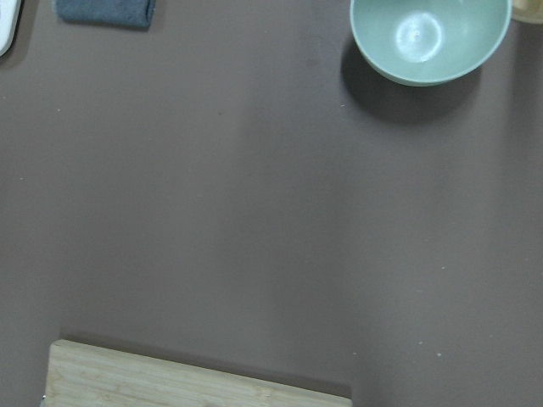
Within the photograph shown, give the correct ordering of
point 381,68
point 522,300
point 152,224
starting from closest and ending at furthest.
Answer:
point 381,68, point 522,300, point 152,224

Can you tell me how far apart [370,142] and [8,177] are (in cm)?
42.9

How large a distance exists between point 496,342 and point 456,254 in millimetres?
88

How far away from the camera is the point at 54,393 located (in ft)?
1.417

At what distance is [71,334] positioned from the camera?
0.450 m

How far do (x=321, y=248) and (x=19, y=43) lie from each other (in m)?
0.444

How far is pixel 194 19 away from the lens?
440 mm

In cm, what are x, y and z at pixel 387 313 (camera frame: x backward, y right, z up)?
(-38.7, 11.3, -11.0)

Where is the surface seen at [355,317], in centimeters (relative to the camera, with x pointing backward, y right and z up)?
(-39.3, 8.3, -11.6)

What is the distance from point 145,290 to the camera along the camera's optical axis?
0.436 meters

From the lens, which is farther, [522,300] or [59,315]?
[59,315]

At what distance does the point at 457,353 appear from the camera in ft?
1.226

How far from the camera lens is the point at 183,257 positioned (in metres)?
0.429

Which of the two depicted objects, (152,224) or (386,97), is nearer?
(386,97)

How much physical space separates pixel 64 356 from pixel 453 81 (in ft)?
1.647

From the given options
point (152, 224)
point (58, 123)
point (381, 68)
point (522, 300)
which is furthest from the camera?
point (58, 123)

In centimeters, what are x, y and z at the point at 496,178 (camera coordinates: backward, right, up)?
(-37.5, 21.4, 2.3)

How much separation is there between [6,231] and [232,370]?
0.320m

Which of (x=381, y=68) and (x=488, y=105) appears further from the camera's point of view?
(x=488, y=105)

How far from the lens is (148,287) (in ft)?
1.427

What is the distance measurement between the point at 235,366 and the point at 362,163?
25.0 centimetres

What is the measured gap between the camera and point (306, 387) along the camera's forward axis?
15.68 inches

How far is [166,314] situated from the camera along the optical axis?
43.0 centimetres
